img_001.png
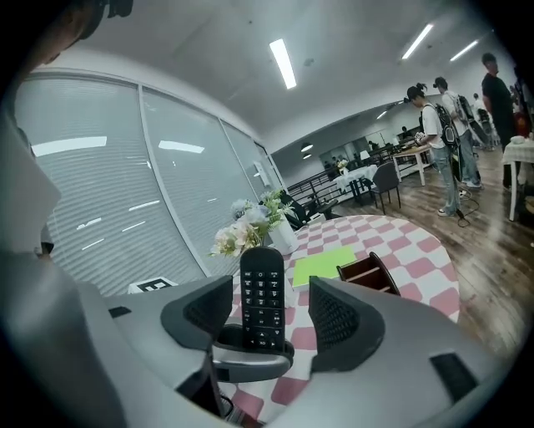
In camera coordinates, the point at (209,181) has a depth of 94 cm.
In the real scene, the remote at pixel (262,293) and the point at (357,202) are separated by 333 cm, point to point.
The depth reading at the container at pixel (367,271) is 23 cm.
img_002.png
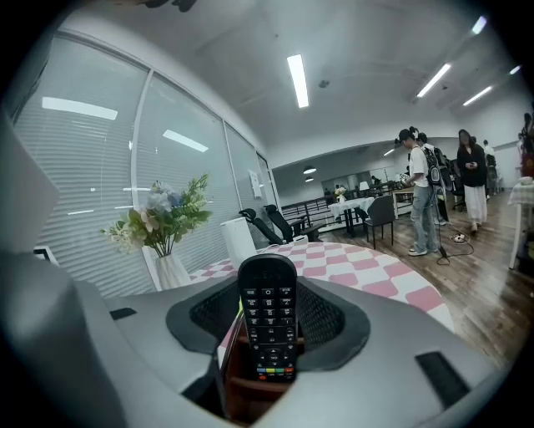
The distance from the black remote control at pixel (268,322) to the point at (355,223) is 358 cm.
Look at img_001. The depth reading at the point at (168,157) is 65 cm.
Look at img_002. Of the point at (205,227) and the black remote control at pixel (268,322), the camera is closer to the black remote control at pixel (268,322).
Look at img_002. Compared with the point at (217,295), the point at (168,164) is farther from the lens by 63 cm.
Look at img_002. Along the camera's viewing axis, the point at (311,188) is 396 cm out.
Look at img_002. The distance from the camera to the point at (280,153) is 331 cm.
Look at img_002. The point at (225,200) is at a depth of 126 cm.
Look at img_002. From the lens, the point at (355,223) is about 286 cm away.
